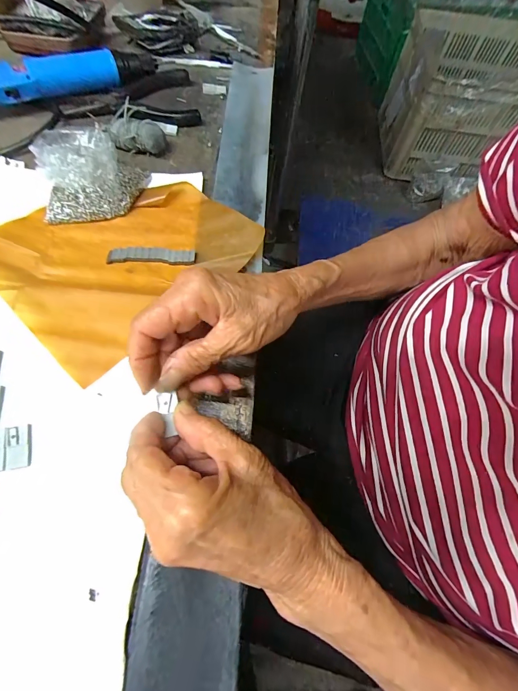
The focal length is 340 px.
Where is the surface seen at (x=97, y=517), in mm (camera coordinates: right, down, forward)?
(-100, 107, 208)

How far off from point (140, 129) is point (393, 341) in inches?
12.61

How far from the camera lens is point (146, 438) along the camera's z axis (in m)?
0.172

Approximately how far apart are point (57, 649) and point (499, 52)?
211.7 centimetres

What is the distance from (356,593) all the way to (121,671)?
0.403ft

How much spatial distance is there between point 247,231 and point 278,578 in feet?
0.819

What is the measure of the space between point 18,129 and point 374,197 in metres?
1.298

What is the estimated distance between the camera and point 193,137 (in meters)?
0.378

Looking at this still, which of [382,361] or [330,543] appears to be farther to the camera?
[382,361]

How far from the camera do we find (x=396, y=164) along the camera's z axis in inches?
53.47

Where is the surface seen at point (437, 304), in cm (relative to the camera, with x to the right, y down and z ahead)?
(13.0, -3.0, 24.5)

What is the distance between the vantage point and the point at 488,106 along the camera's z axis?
1.107 meters

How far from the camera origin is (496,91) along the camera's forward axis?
1.071 meters

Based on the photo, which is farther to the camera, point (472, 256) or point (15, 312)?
point (472, 256)

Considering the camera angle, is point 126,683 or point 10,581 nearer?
point 126,683

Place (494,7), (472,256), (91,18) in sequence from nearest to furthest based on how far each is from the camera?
(472,256) < (91,18) < (494,7)

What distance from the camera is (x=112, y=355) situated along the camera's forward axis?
0.246 metres

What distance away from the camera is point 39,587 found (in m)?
0.193

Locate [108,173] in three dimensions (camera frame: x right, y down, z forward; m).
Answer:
(-0.131, -0.149, 0.291)

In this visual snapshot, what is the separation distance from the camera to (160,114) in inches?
14.86

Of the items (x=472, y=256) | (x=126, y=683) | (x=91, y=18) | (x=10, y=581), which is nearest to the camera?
(x=126, y=683)

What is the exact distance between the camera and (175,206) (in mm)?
324

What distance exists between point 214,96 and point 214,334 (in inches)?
14.69
